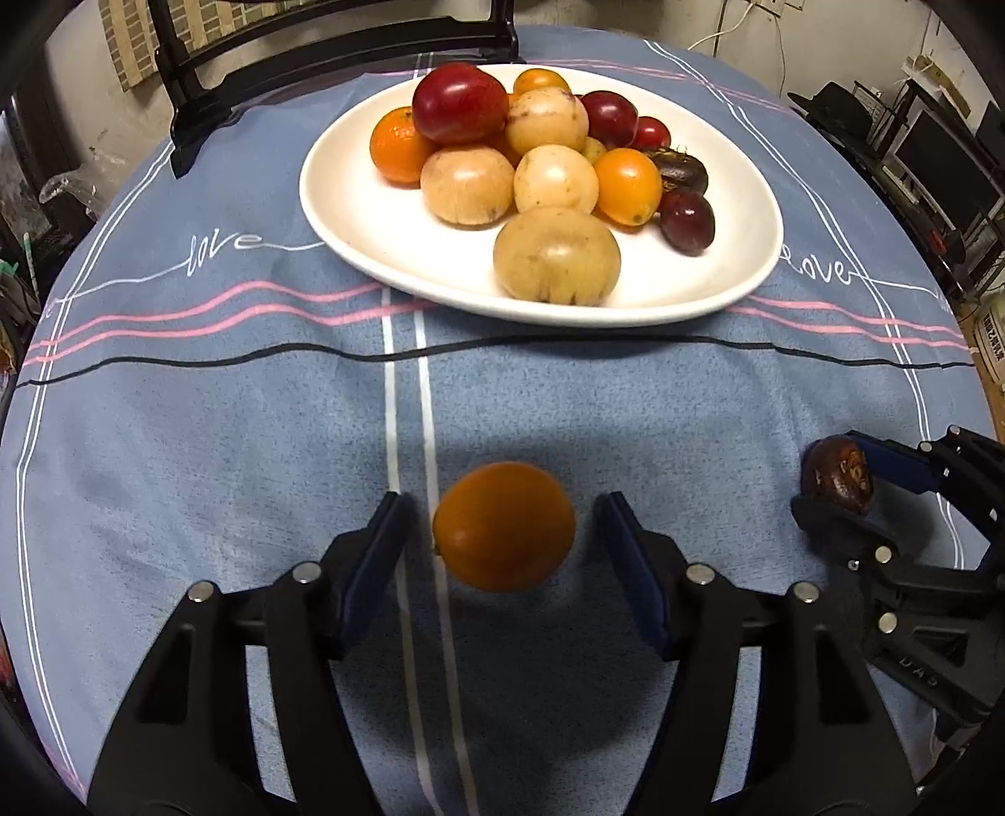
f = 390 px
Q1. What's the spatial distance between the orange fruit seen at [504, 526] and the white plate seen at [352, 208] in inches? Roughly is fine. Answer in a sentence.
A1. I'd say 6 inches.

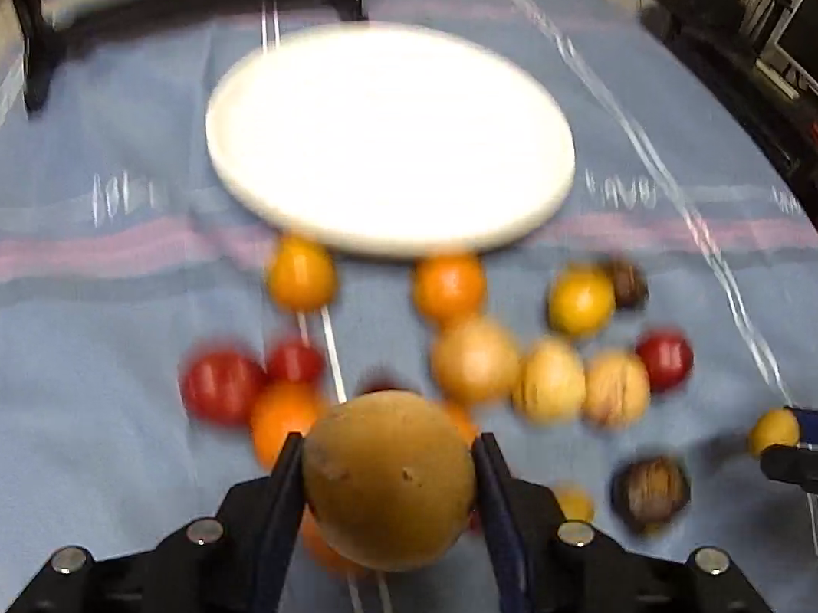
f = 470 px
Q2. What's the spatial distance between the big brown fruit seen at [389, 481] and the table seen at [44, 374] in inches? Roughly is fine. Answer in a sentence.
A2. I'd say 9 inches.

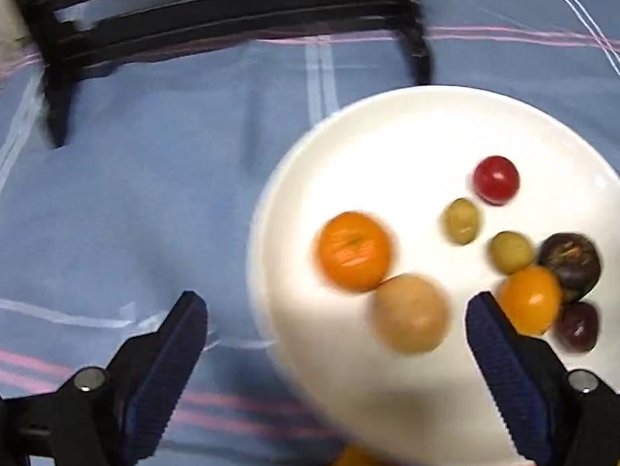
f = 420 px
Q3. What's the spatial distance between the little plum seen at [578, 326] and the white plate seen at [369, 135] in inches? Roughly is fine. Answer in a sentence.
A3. I'd say 7 inches.

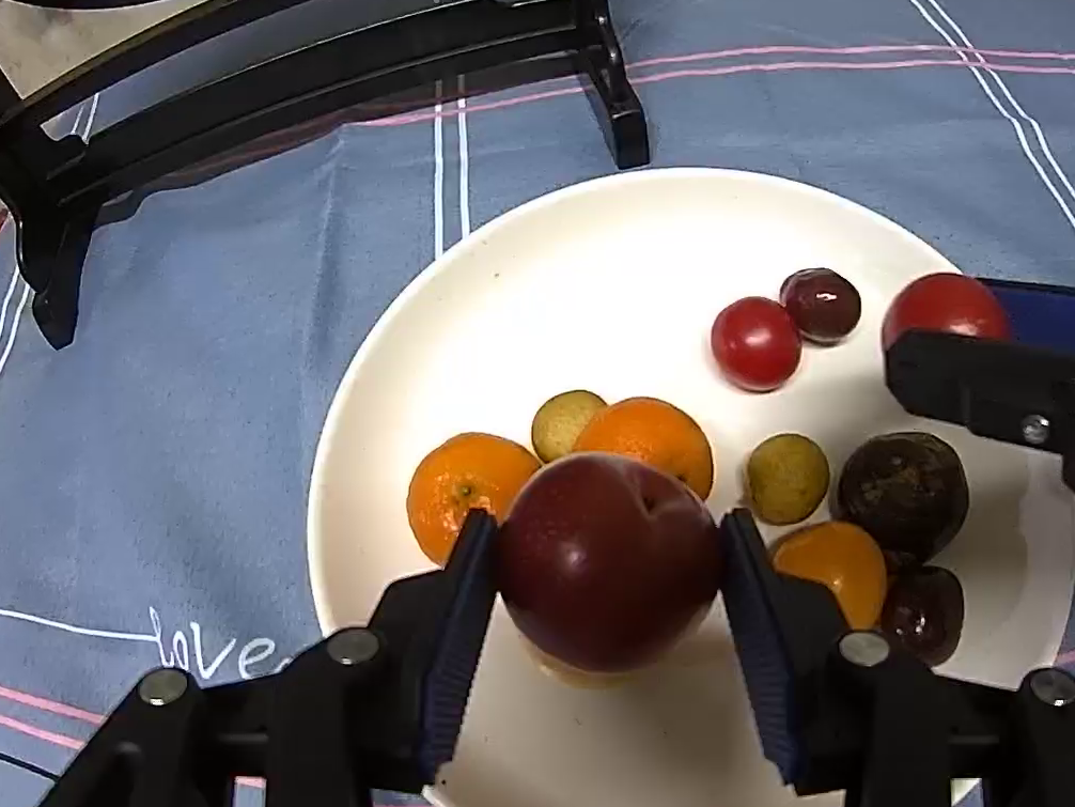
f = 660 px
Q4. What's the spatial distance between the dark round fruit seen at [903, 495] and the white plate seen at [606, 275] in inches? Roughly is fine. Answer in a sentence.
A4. I'd say 5 inches.

